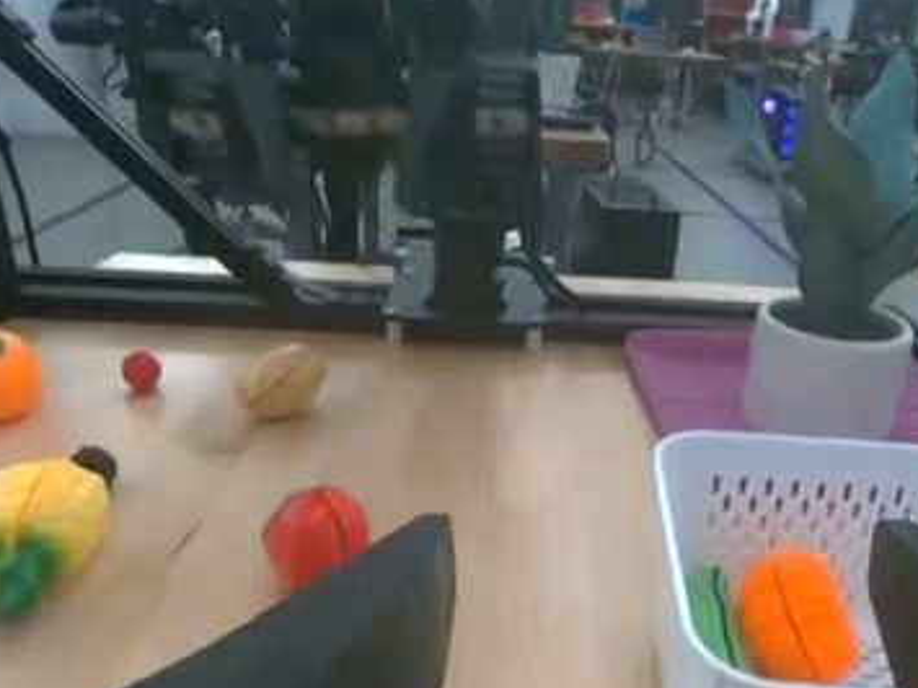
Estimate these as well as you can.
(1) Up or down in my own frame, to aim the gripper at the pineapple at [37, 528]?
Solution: down
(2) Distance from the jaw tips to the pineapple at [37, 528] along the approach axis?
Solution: 8.3 inches
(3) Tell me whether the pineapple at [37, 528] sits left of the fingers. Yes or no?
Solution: yes
